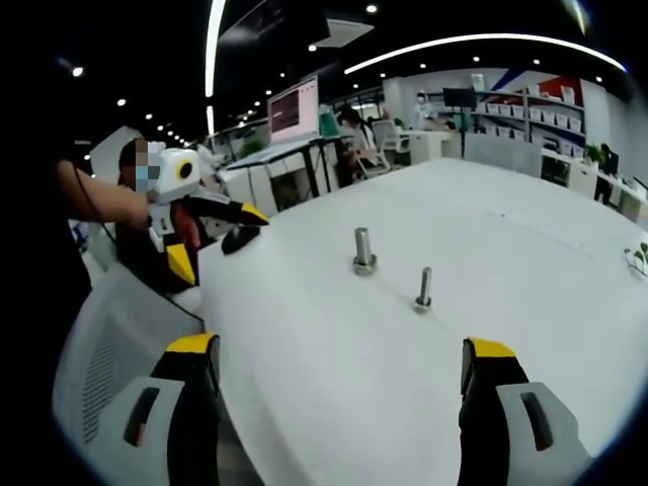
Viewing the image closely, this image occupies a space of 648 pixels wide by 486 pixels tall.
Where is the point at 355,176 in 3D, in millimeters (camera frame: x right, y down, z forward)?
(257, -760, 2208)

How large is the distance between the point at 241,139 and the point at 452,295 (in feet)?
17.094

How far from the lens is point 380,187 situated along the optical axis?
0.640m

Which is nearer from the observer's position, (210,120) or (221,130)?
(210,120)

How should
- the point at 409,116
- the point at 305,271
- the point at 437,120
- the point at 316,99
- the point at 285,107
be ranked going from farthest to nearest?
the point at 409,116, the point at 437,120, the point at 285,107, the point at 316,99, the point at 305,271

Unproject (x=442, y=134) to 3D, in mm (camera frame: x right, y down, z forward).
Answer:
(1766, -1806, 2747)

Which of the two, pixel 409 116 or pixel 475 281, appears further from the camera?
pixel 409 116

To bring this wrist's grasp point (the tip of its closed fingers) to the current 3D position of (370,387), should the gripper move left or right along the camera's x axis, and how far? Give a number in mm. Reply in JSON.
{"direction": "right", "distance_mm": 31}

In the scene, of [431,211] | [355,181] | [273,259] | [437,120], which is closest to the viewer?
[273,259]

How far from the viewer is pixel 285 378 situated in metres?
0.185

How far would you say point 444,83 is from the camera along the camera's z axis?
2947 millimetres

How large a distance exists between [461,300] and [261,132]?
16.977 feet

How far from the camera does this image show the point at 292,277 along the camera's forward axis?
1.082 ft

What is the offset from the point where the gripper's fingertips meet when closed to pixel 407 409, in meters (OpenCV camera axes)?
(0.060, 0.076, 0.011)

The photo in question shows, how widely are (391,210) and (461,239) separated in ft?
0.622

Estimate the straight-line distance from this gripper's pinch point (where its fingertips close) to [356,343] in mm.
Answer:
96

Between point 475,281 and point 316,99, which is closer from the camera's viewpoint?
point 475,281

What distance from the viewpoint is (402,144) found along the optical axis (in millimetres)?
2943

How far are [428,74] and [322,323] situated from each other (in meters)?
5.162

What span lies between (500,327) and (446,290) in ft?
0.296

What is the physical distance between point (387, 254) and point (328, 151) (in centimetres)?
208.2

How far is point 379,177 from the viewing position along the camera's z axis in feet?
2.440

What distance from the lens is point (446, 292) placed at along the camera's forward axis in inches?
9.54

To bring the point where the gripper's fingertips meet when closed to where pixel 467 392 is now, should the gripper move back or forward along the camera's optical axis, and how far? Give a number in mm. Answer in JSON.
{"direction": "back", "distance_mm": 67}

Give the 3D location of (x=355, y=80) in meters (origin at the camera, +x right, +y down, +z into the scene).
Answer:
(0.581, -4.056, 4.040)

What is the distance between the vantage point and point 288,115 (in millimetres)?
761

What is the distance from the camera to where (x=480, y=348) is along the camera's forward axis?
7.2 cm
